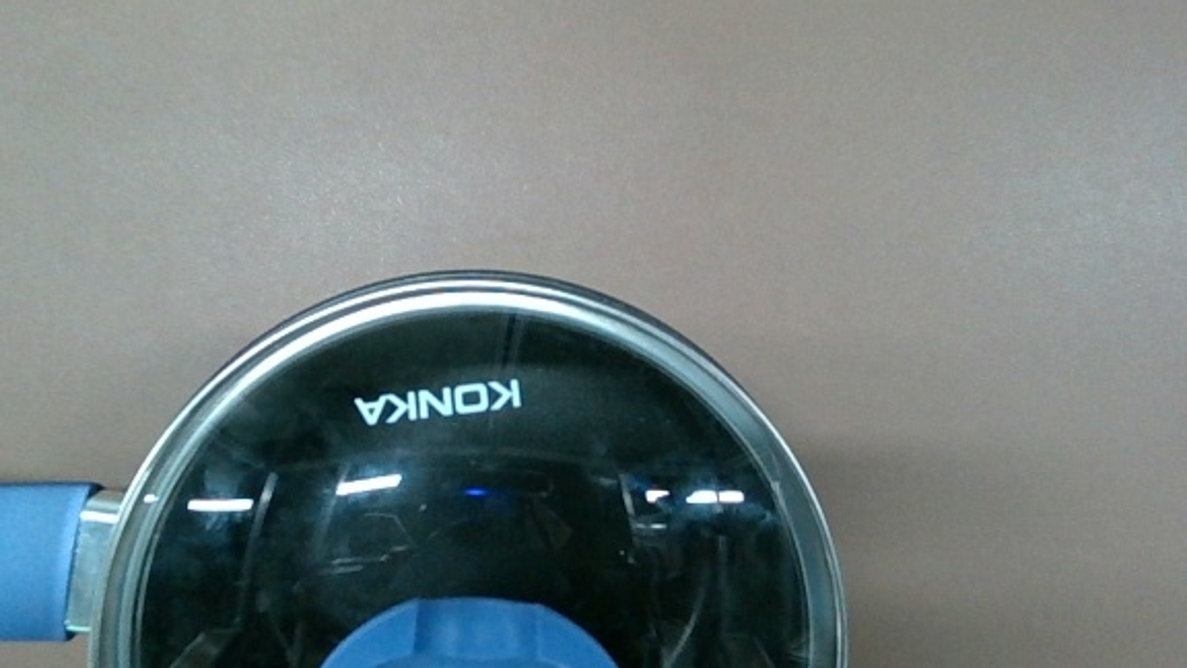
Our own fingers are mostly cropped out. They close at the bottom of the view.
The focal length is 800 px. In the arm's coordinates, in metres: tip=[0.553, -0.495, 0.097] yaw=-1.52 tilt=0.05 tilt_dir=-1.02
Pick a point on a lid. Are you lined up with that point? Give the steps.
Lid: at (468, 462)
Spot straight below the gripper: (483, 651)
Gap right in the picture ≈ -0.002 m
Gap up in the picture ≈ 0.038 m
Picture right, in the arm's axes = (cos(yaw), sin(yaw)) = (cos(-1.52), sin(-1.52)) = (0.051, -0.999)
Picture up, in the arm's axes = (-sin(yaw), cos(yaw)) = (0.999, 0.051)
Move = gap right × picture right + gap up × picture up = -0.002 × (0.051, -0.999) + 0.038 × (0.999, 0.051) = (0.038, 0.004) m
Target = tip + move = (0.553, -0.495) + (0.038, 0.004) = (0.591, -0.491) m
Distance to move = √(0.038² + 0.004²) = 0.038 m
Lined up (within 0.02 m)? 0.038 ≥ 0.02, so no
